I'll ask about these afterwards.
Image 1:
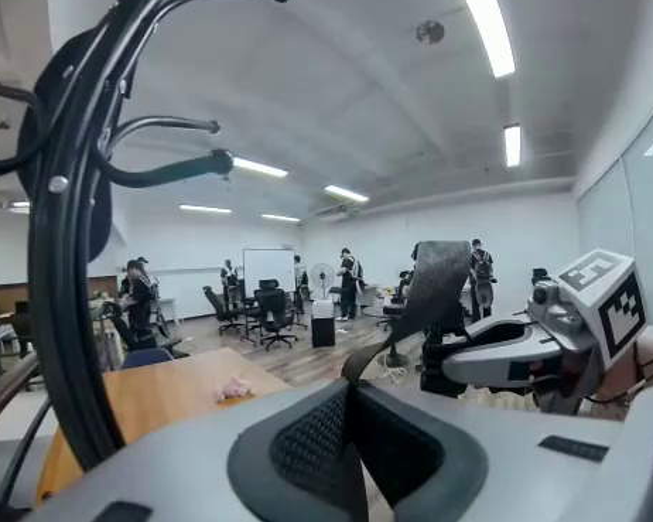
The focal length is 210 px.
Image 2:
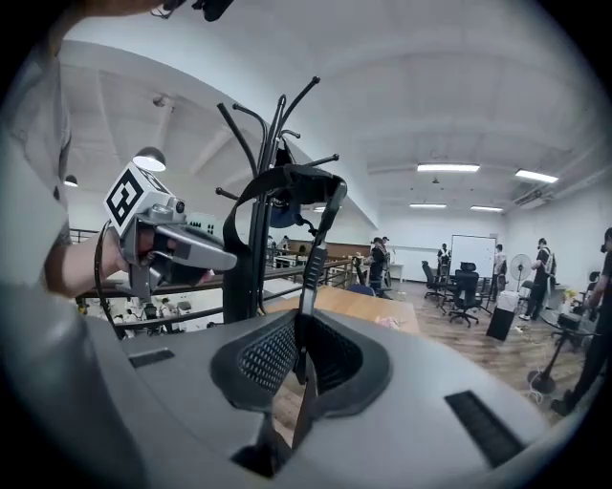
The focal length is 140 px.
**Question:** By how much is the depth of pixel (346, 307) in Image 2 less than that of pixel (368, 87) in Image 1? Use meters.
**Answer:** 1.33 m

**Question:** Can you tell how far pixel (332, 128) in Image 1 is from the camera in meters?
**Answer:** approximately 3.22 m

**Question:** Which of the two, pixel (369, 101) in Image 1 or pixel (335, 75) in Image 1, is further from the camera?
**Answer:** pixel (369, 101) in Image 1

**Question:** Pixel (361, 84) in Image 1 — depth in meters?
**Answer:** approximately 2.36 m

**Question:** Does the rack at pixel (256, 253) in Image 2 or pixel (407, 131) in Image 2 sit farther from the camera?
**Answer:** pixel (407, 131) in Image 2

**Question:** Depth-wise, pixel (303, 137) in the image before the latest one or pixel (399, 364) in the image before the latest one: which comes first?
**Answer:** pixel (399, 364) in the image before the latest one

